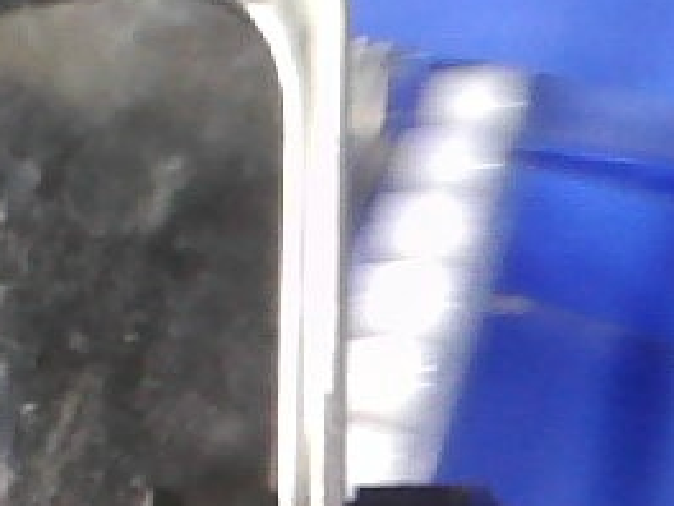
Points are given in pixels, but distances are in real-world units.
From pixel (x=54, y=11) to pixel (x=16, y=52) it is 0.8cm.
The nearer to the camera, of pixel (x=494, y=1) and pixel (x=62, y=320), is pixel (x=62, y=320).
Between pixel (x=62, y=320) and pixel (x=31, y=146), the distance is 2.5cm.
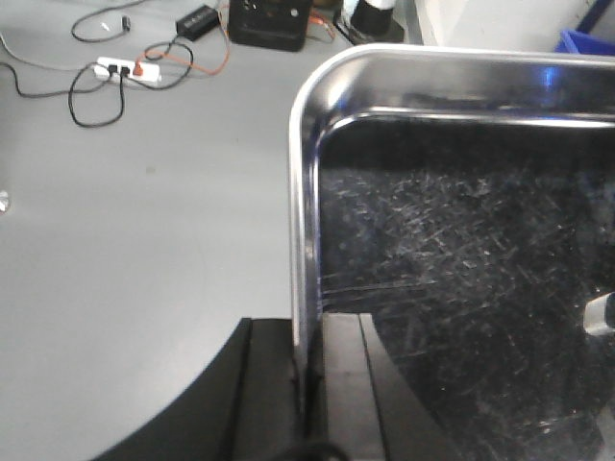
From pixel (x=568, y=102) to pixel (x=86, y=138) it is 147.2cm.
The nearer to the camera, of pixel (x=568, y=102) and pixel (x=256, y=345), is pixel (x=256, y=345).
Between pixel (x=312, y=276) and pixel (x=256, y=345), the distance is 7.0cm.
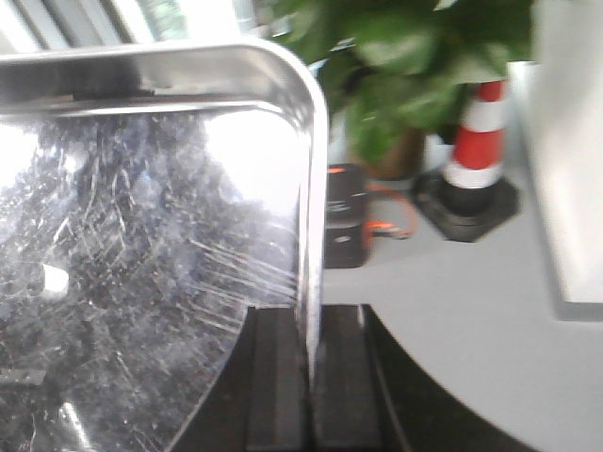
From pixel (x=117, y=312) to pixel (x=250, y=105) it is 10.3cm.
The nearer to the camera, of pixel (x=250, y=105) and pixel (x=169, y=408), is pixel (x=169, y=408).
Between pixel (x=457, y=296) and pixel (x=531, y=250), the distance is 24.8cm.
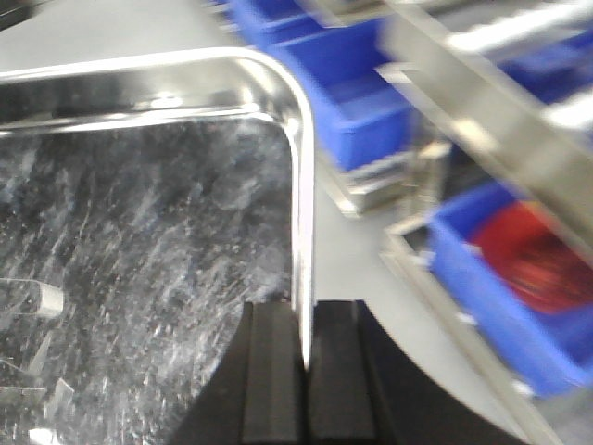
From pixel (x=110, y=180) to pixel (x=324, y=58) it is 121.0cm.
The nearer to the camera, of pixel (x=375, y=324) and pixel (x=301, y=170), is pixel (x=375, y=324).
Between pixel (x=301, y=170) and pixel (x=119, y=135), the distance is 7.6cm.
